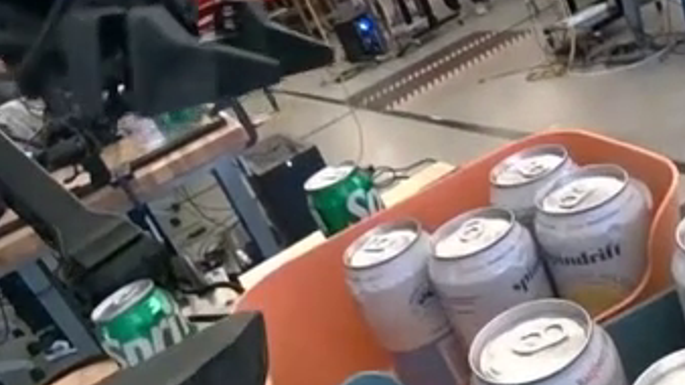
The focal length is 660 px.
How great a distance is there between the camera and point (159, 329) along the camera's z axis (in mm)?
555

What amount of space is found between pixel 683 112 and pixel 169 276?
251.3 cm

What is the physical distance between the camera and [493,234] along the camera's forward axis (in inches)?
14.66

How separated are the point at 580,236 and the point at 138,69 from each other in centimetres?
25.8

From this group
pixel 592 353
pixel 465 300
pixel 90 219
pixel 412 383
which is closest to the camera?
pixel 592 353

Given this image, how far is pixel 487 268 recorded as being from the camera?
1.176 feet

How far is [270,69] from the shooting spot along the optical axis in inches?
15.17

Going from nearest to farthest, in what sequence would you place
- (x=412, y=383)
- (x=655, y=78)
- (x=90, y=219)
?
(x=412, y=383) < (x=90, y=219) < (x=655, y=78)

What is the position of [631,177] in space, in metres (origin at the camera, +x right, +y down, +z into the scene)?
(0.173, -0.010, 0.376)

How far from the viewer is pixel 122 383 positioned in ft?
0.27

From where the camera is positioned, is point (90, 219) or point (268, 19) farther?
point (90, 219)

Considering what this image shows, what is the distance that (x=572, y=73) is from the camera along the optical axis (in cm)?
368.8

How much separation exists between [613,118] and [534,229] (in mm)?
2741

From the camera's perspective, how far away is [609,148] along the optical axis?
16.63 inches

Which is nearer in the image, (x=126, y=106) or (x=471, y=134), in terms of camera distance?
(x=126, y=106)

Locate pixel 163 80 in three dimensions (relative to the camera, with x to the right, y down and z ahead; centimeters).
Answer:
(-9.7, -6.1, 38.8)

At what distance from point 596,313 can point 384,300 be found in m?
0.13

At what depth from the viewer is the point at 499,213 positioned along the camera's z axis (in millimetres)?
388

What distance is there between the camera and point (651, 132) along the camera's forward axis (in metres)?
2.55

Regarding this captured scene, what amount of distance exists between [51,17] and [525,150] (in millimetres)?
322

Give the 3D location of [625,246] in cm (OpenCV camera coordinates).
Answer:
(15.4, 2.9, 34.1)

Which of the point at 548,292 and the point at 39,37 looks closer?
the point at 548,292

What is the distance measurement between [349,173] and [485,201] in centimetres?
16.9
